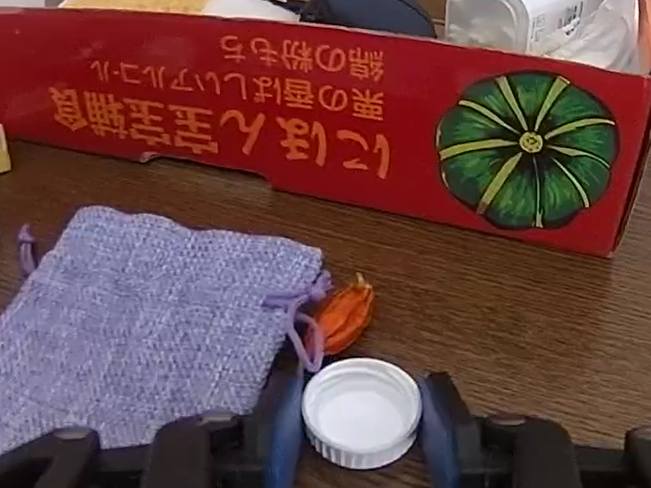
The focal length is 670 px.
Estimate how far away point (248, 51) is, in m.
0.221
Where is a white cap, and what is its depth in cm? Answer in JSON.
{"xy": [362, 403], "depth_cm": 14.4}
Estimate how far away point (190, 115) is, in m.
0.247
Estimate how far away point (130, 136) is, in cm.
26.5
